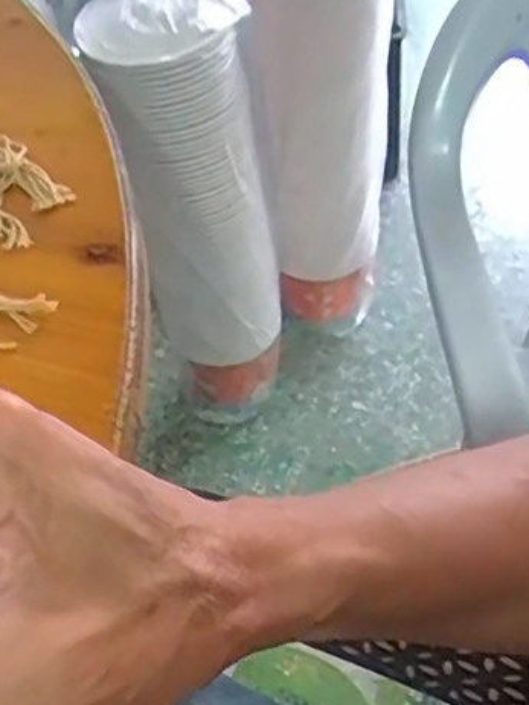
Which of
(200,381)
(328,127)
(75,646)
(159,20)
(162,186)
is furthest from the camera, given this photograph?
(200,381)

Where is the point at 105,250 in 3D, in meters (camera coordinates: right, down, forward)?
(-0.083, -0.053, 0.471)

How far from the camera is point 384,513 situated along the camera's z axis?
0.254 m

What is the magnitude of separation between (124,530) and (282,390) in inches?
45.93

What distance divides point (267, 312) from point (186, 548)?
0.988 metres

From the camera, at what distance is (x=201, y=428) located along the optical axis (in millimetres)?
1309

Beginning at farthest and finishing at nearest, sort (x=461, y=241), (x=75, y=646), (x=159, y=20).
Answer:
1. (x=159, y=20)
2. (x=461, y=241)
3. (x=75, y=646)

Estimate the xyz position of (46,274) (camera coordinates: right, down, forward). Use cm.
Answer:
(-11.2, -4.0, 46.4)

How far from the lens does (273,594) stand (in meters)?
0.220

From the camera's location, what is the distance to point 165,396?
4.530ft

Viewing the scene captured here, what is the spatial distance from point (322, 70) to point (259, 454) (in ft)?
1.762

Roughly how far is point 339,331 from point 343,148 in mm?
343

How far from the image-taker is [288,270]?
1.286 m

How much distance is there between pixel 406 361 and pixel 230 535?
3.810 feet

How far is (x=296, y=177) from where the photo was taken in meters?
1.153

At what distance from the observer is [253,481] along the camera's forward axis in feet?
4.122

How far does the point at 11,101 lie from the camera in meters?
0.565

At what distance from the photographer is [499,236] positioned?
1.512 metres

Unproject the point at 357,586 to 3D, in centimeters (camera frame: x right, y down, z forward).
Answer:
(2.5, 6.4, 23.8)

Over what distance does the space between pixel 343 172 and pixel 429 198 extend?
49.4cm

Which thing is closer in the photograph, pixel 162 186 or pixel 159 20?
pixel 159 20

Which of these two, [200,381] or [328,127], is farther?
[200,381]

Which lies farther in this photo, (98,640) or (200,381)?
(200,381)
